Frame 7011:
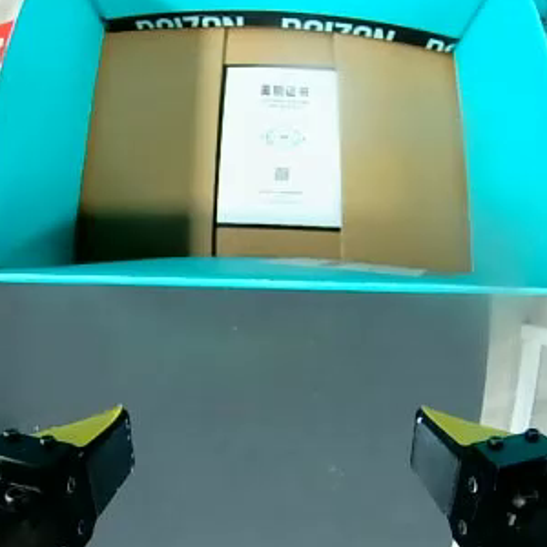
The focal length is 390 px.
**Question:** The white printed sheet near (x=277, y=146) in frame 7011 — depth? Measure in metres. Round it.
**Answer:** 0.35 m

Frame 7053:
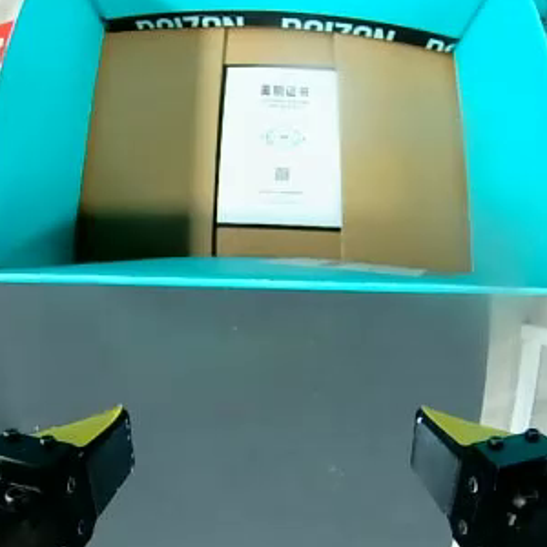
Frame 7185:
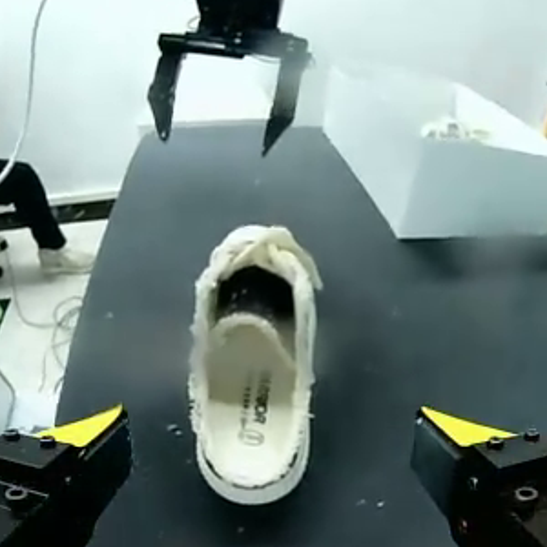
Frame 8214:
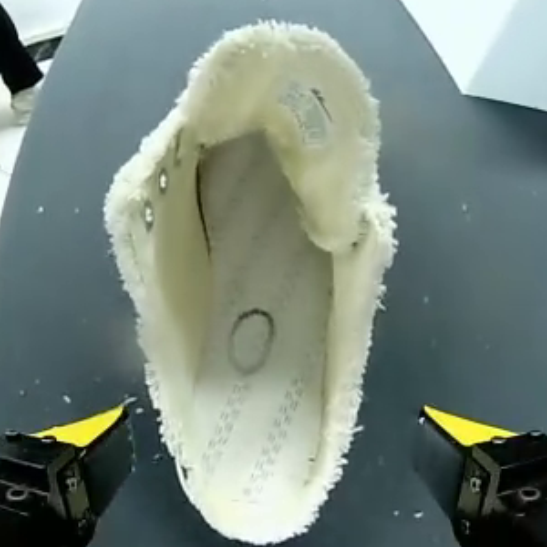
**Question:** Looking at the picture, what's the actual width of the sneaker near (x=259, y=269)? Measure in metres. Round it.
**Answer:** 0.08 m

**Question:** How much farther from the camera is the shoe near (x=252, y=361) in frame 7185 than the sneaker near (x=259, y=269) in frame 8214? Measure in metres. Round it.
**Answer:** 0.07 m

